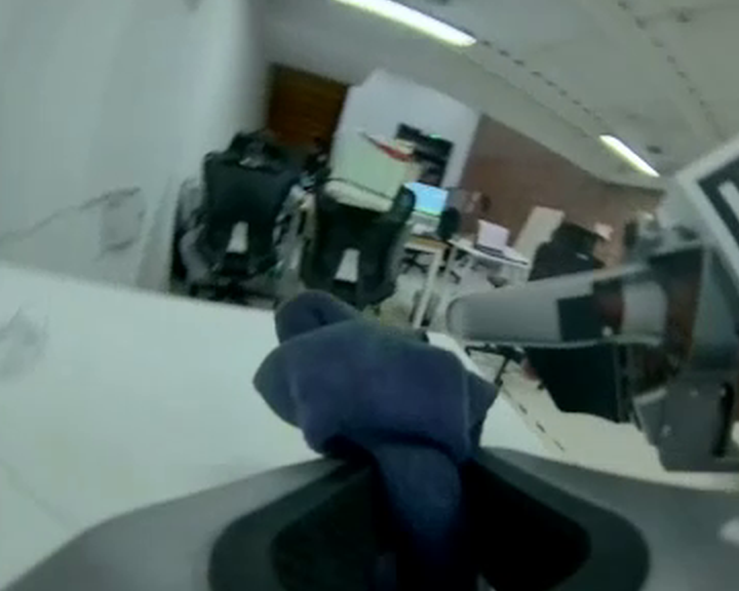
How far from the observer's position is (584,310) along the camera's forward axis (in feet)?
0.390

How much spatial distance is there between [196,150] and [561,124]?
423.8 centimetres

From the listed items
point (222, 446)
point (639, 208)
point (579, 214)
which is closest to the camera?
point (222, 446)

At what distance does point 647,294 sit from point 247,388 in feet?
1.106

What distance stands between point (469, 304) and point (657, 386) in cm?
10.6

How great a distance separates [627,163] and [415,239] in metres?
4.385

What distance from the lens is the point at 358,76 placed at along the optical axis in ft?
11.982

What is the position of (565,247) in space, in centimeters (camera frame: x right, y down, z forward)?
(110.3, -27.9, 152.9)

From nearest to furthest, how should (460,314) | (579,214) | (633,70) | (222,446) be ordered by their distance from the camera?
(460,314) → (222,446) → (633,70) → (579,214)

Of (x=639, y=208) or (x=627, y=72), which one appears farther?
(x=639, y=208)

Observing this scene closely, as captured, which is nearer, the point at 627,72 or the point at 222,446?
the point at 222,446

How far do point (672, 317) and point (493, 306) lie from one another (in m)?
0.087

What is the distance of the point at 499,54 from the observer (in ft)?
8.538

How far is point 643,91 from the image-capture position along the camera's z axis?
78.75 inches

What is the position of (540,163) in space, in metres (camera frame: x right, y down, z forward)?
(3.520, -2.810, 5.557)

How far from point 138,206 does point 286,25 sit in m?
3.029

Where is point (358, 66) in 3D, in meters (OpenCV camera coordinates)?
(-0.205, -2.843, 3.348)

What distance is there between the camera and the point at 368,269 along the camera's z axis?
1.595m

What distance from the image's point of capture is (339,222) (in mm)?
1522

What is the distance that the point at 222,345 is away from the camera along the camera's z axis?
1.209 feet

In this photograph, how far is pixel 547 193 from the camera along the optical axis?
17.802 feet

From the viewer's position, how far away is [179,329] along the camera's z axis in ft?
1.224
